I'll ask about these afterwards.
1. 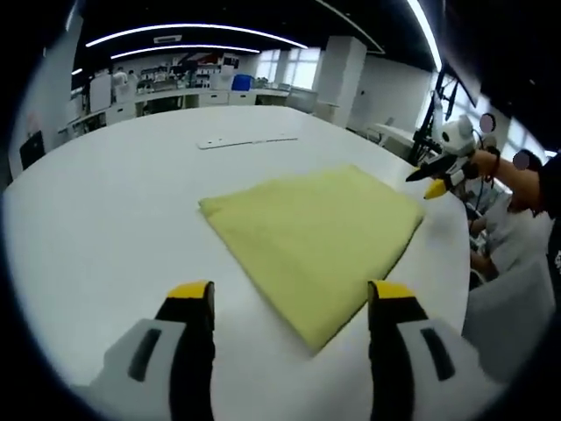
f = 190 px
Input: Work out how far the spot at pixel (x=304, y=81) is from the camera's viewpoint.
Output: 467.4 cm
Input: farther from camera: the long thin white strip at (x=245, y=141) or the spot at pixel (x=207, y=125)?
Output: the spot at pixel (x=207, y=125)
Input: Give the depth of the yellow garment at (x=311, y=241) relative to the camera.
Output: 21.7 cm
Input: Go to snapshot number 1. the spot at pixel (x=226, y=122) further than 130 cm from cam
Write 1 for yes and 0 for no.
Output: 0
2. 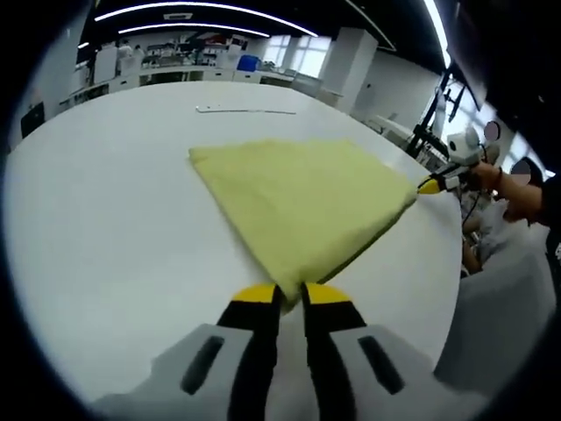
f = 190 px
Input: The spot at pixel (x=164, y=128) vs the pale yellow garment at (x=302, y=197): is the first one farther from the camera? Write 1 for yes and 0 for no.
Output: 1
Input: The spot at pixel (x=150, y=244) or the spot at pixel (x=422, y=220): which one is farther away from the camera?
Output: the spot at pixel (x=422, y=220)
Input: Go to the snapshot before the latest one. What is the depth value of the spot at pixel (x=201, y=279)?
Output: 15.1 cm
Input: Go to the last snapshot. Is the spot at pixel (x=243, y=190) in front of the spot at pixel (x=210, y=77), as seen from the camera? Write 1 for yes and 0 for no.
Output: 1
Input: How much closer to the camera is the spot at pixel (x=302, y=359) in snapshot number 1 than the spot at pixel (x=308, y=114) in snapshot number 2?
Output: 45.6 cm
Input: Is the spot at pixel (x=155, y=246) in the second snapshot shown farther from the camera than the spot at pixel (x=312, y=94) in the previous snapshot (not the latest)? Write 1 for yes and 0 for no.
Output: 0
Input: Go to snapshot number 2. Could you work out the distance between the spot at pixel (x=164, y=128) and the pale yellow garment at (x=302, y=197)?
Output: 28.3 cm
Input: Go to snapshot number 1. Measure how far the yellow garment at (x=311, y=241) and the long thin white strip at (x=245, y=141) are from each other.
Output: 35.0 cm
